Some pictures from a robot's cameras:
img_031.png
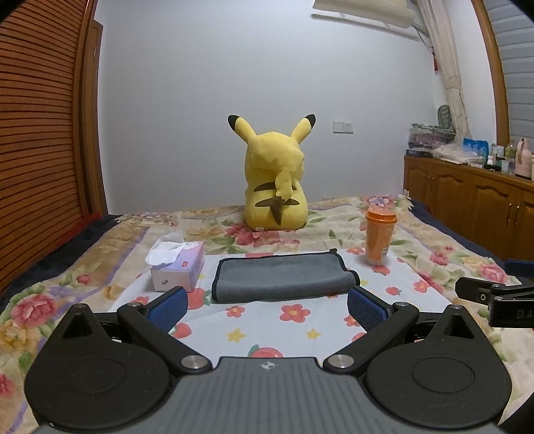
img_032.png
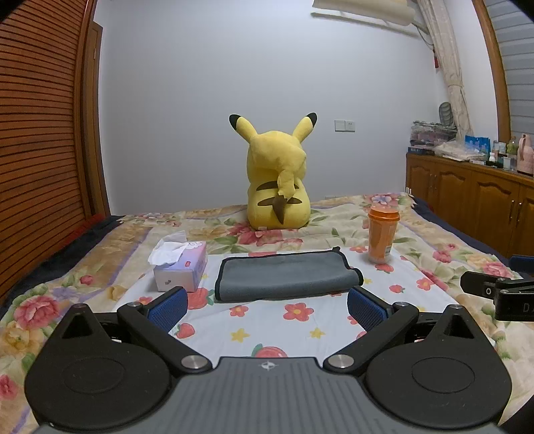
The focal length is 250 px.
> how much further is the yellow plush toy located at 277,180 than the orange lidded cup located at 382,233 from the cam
Around 0.30m, I think.
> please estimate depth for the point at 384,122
Roughly 1.76m.
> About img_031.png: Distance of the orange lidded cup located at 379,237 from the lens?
0.56m, roughly.
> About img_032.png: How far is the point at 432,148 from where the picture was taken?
Estimated at 1.53m.
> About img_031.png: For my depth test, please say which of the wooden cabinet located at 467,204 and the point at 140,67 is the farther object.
The point at 140,67 is deeper.
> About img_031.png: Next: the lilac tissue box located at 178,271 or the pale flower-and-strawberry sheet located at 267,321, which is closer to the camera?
The pale flower-and-strawberry sheet is nearer the lens.
